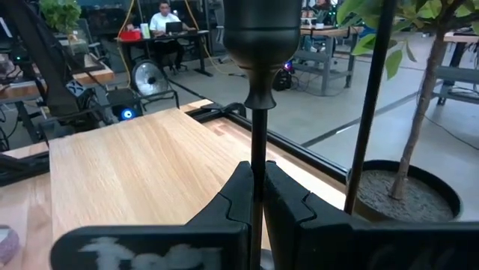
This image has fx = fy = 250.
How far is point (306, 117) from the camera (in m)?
2.743
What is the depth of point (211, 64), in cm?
504.0
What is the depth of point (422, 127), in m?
2.395
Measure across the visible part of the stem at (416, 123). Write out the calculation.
Physical size ≈ 19.0 cm
Edge pixels: (395, 199), (443, 31)
Apparent size = √((443 - 395)² + (199 - 31)²) = 175 px
